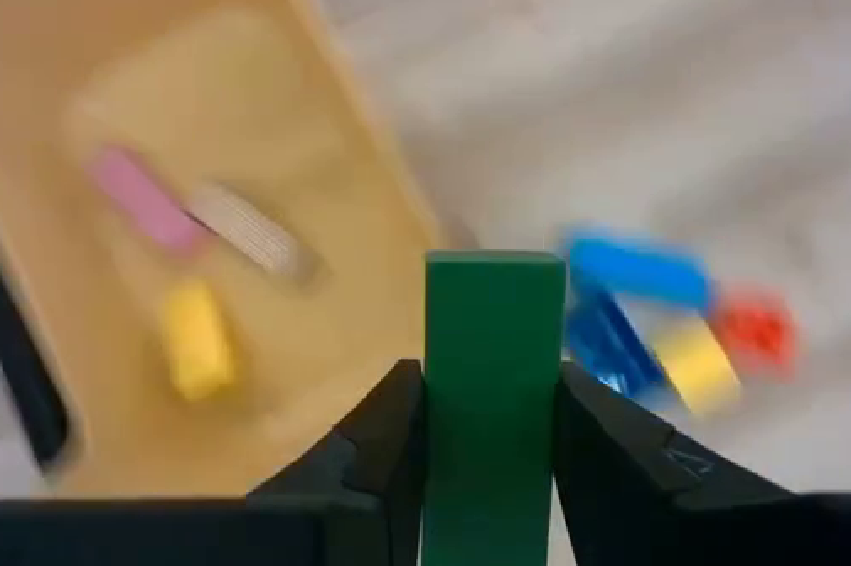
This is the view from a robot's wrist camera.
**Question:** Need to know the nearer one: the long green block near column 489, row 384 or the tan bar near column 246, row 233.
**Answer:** The long green block

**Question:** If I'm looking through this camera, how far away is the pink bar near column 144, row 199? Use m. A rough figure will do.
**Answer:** Approximately 0.32 meters

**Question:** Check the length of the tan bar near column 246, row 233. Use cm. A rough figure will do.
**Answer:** Approximately 8 centimeters

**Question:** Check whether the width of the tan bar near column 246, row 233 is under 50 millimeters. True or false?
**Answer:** True

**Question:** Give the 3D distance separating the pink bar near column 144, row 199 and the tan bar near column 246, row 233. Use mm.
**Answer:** Approximately 65 millimeters

